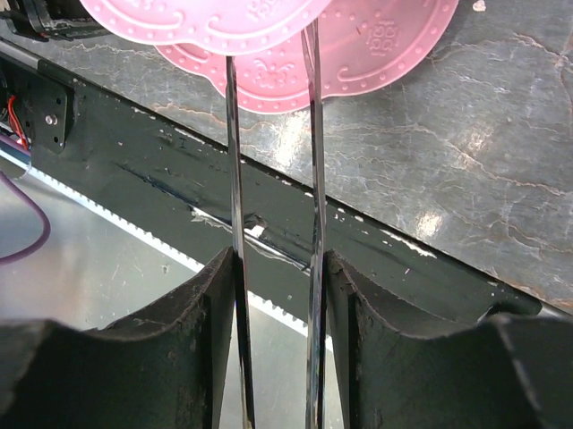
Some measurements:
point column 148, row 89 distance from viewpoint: 308 mm.
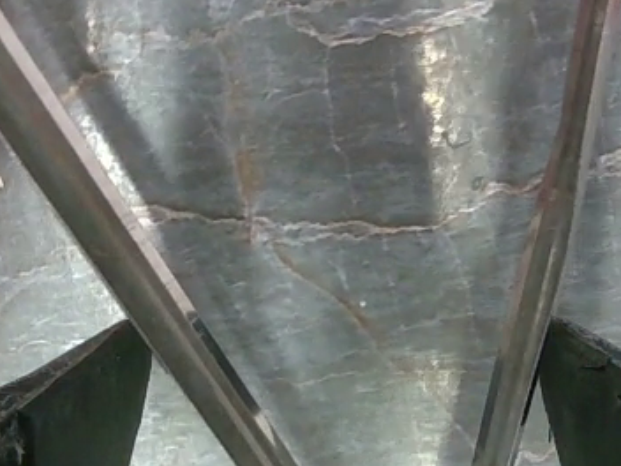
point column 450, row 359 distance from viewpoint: 155 mm.
